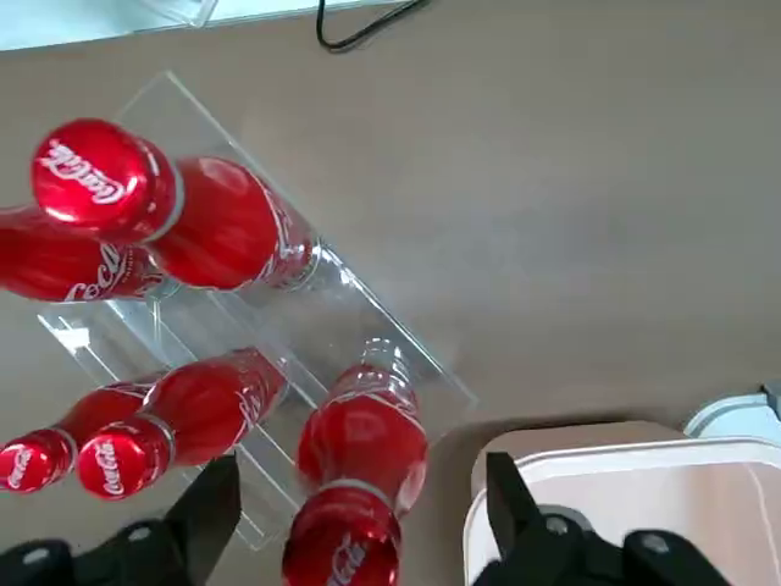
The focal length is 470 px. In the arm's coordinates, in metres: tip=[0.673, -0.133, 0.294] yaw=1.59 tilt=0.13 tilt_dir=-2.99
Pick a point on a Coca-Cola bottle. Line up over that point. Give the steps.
Coca-Cola bottle: pixel (354, 488)
Spot straight below the gripper: (366, 460)
Gap right in the picture ≈ 0.000 m
Gap up in the picture ≈ 0.005 m, after correcting for the viewing angle (in raw pixels, the point is below the landing spot)
Picture right, in the arm's axes = (cos(yaw), sin(yaw)) = (cos(1.59), sin(1.59)) = (-0.019, 1.000)
Picture up, in the arm's axes = (-sin(yaw), cos(yaw)) = (-1.000, -0.019)
Move = gap right × picture right + gap up × picture up = 0.000 × (-0.019, 1.000) + 0.005 × (-1.000, -0.019) = (-0.005, 0.000) m
Target = tip + move = (0.673, -0.133) + (-0.005, 0.000) = (0.668, -0.133) m
Length of the move = √((-0.005)² + 0.000²) = 0.005 m
Lined up before the move (within 0.02 m)? 0.005 < 0.02, so yes
